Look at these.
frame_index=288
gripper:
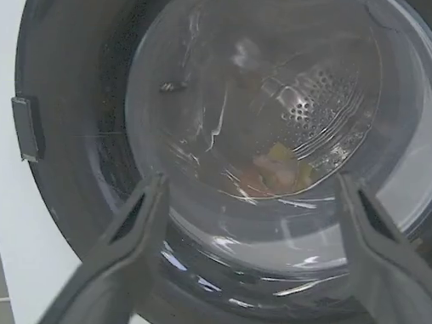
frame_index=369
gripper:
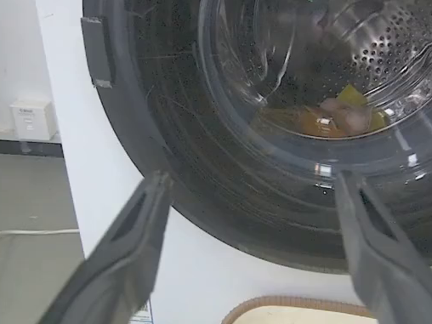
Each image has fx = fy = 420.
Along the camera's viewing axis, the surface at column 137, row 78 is 39.9 cm out.
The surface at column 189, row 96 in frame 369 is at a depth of 42.0 cm.
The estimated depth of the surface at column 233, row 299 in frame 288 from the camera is 45.2 cm.
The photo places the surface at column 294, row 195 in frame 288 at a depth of 49.7 cm.
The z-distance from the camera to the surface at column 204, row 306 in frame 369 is 58.2 cm.
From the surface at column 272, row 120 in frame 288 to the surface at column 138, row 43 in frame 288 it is 16.5 cm.
